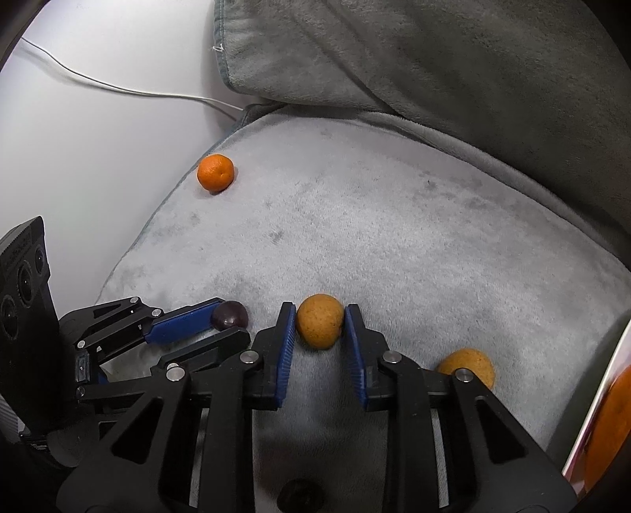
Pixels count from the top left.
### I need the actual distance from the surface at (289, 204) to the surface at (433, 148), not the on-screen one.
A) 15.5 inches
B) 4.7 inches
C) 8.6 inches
B

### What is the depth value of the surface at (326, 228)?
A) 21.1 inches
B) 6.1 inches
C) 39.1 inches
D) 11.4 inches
B

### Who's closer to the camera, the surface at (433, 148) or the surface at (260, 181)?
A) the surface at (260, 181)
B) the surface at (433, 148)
B

